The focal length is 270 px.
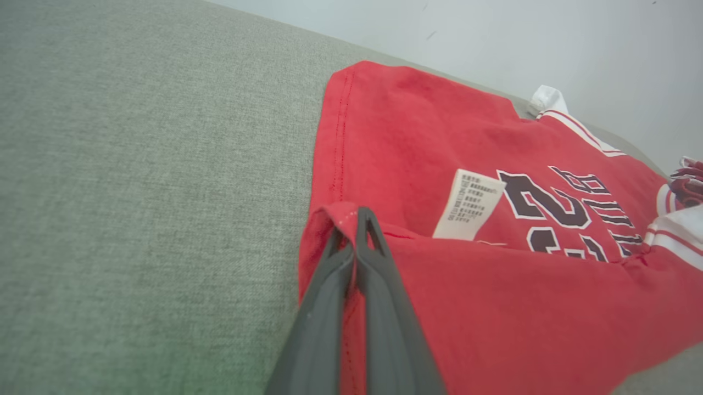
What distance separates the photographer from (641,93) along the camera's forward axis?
594 mm

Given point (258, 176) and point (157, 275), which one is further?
point (258, 176)

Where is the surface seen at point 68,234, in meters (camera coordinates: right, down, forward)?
(-0.109, 0.010, 0.097)

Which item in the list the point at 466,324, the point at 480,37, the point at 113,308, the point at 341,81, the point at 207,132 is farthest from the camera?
the point at 480,37

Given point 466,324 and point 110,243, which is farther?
point 466,324

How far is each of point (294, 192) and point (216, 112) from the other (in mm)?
69

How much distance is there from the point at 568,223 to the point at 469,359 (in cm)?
15.7

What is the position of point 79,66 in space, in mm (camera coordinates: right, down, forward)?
(-156, -82, 142)

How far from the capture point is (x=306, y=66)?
0.708 ft

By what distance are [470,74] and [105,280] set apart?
61.3 cm

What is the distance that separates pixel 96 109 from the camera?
129 millimetres

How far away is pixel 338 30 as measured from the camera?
0.438m

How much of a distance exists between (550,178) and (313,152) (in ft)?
0.695

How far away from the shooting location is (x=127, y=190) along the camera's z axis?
0.112 metres

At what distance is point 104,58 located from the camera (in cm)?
15.1

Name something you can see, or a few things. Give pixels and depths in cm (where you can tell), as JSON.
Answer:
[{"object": "white care label", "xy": [467, 204], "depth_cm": 12.2}, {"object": "pinched hem", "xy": [342, 211]}]

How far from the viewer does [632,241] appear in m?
0.219

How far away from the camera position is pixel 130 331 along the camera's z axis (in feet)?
0.292
